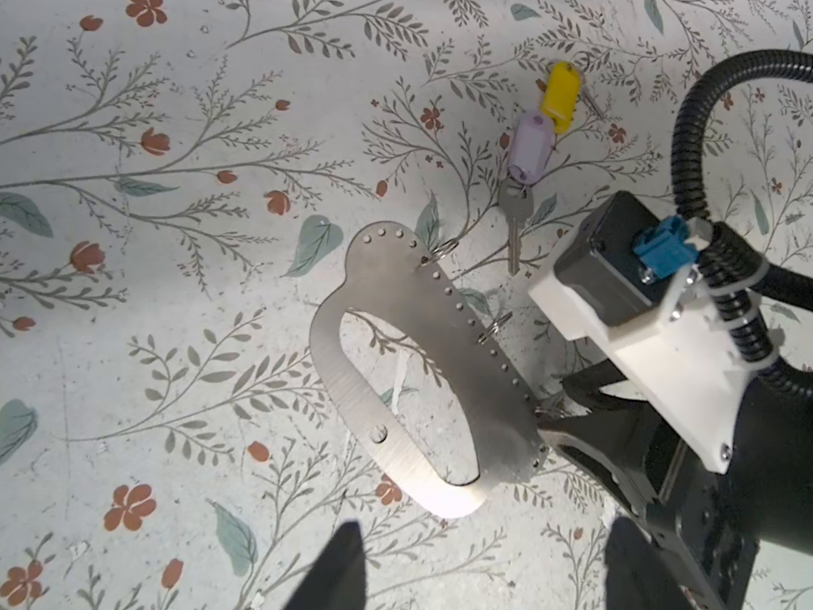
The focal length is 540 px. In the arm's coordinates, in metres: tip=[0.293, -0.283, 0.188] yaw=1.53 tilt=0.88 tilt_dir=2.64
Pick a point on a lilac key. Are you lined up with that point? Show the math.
Lilac key: pixel (534, 129)
Going straight down, the gripper lands at: (301, 466)
Gap right in the picture ~ 0.121 m
Gap up in the picture ~ 0.176 m
Picture right, in the arm's axes = (cos(yaw), sin(yaw)) = (cos(1.53), sin(1.53)) = (0.041, 0.999)
Picture up, in the arm's axes = (-sin(yaw), cos(yaw)) = (-0.999, 0.041)
Move = gap right * picture right + gap up * picture up = 0.121 * (0.041, 0.999) + 0.176 * (-0.999, 0.041) = (-0.171, 0.128) m
Goal = tip + move = (0.293, -0.283) + (-0.171, 0.128) = (0.122, -0.155) m
Distance to move = sqrt((-0.171)**2 + 0.128**2) = 0.214 m
Lined up (within 0.02 m)? 0.214 >= 0.02, so no
